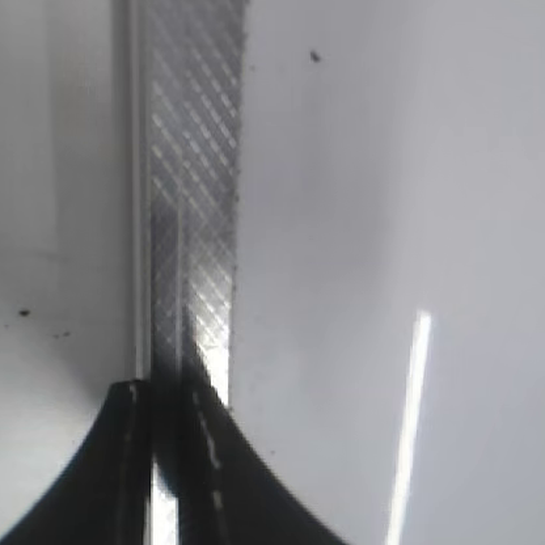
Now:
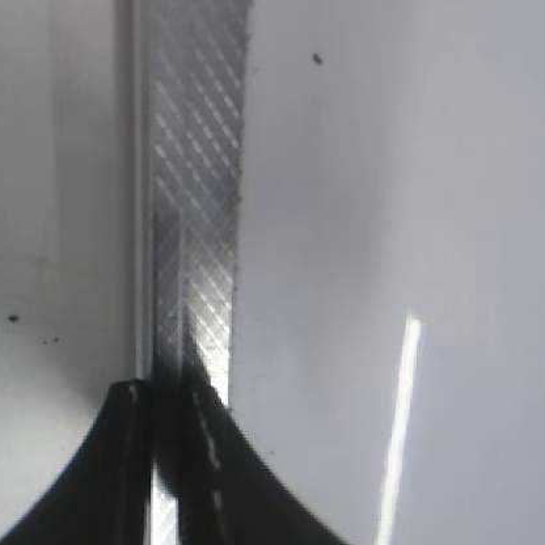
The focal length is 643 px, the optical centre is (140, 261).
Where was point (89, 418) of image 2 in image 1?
[91, 417]
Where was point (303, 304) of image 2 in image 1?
[306, 301]
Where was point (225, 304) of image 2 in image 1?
[225, 304]
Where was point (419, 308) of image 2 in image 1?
[426, 306]
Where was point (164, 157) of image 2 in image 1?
[161, 157]
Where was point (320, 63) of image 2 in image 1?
[317, 61]
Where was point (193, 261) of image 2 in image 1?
[191, 260]
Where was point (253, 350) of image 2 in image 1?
[257, 346]
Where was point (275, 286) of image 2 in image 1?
[278, 282]
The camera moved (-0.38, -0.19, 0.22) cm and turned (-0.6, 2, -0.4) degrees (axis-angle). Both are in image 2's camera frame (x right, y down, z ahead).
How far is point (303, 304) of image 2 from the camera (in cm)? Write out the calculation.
In image 1: (306, 301)
Lens distortion: small
With the camera's turn undone = (306, 301) rotated by (0.6, -2, 0.4) degrees = (282, 295)
Shift in x = 282 − 303 = -21 px
Pixels from centre = 282 − 140 = 142 px
Depth = (focal length × move right − pixels from centre × move ahead) ÷ shift = (643 × (-0.38) − 142 × 0.22) ÷ (-21) = (-244.34 − 31.24) ÷ (-21) = -275.58 ÷ (-21) = 13.1 cm
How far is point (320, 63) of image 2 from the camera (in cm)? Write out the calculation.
In image 1: (317, 61)
Lens distortion: small
With the camera's turn undone = (317, 61) rotated by (0.6, -2, 0.4) degrees = (295, 57)
Shift in x = 295 − 320 = -25 px
Pixels from centre = 295 − 140 = 155 px
Depth = (focal length × move right − pixels from centre × move ahead) ÷ shift = (643 × (-0.38) − 155 × 0.22) ÷ (-25) = (-244.34 − 34.1) ÷ (-25) = -278.44 ÷ (-25) = 11.1 cm
